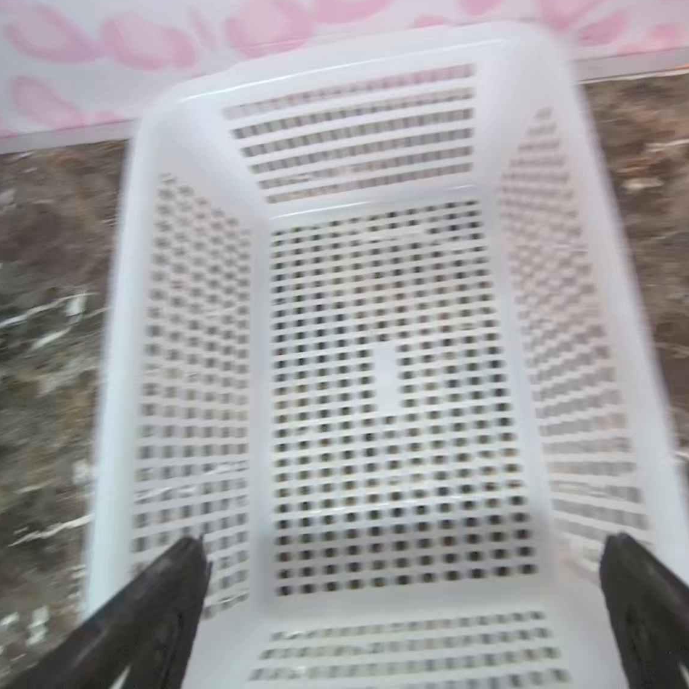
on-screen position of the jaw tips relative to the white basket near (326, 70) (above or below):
below
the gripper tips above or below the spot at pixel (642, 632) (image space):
above
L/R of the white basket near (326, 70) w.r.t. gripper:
left
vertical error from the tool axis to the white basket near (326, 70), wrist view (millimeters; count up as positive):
108
